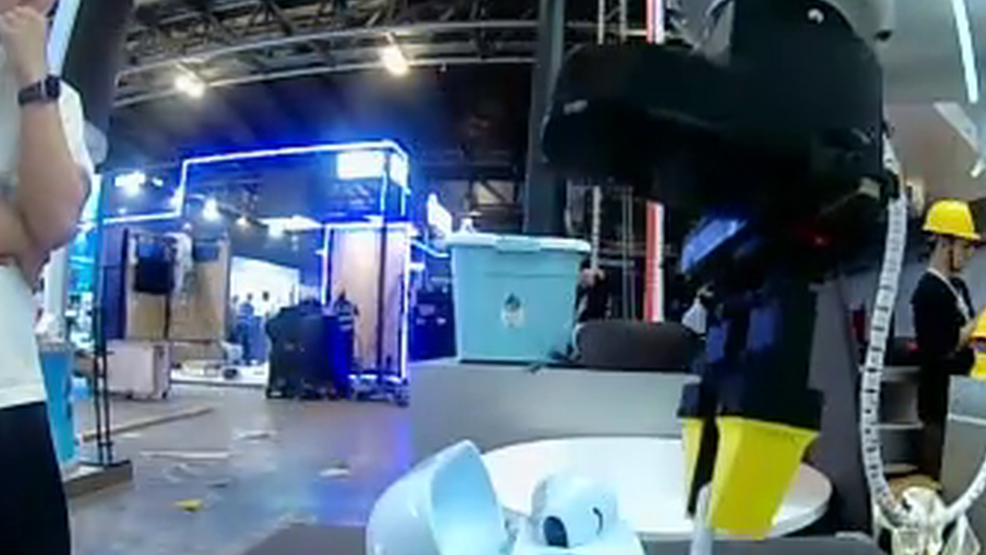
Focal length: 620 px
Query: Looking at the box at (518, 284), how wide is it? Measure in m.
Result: Around 0.286 m
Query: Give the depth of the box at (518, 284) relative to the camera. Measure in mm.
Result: Around 1483 mm
